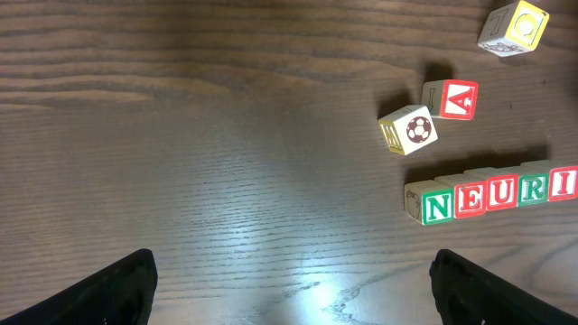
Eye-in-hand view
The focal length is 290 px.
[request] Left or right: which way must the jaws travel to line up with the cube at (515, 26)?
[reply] I'd say right.
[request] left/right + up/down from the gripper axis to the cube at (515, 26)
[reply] Go 0.176 m right and 0.068 m up.
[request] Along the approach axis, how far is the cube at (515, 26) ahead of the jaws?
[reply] 0.181 m ahead.
